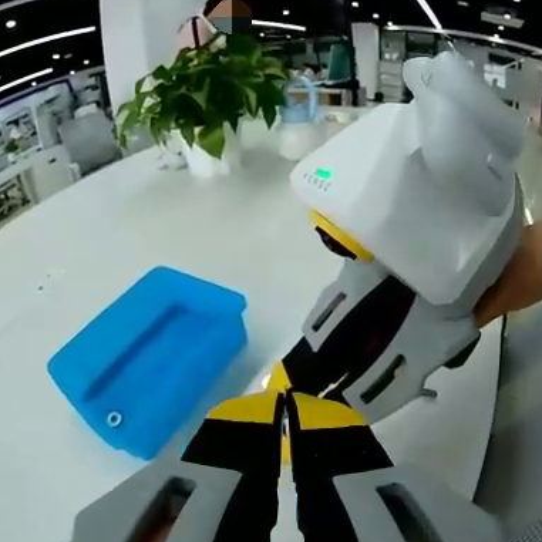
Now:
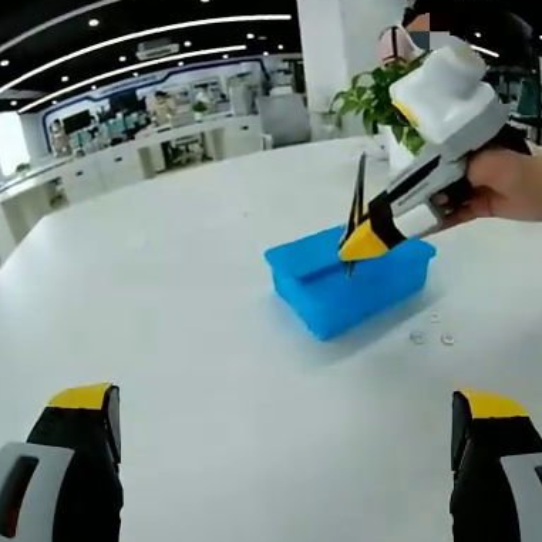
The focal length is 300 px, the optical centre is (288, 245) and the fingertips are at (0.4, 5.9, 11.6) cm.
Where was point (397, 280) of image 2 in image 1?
[208, 349]
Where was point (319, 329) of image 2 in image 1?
[131, 449]
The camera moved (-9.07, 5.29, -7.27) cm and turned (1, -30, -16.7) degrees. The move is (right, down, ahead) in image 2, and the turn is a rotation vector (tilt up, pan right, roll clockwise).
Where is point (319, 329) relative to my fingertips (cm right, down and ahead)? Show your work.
Match in image 1: (131, 449)
Lens distortion: too large to triangulate
Depth: about 28.3 cm
Right of the camera: about 3.0 cm
Down from the camera: about 8.1 cm
Offset = (right, down, depth) - fingertips = (3.0, 8.1, 28.3) - (0.4, 5.9, 11.6) = (2.6, 2.2, 16.7) cm
Would closing now pinch that exact spot? no
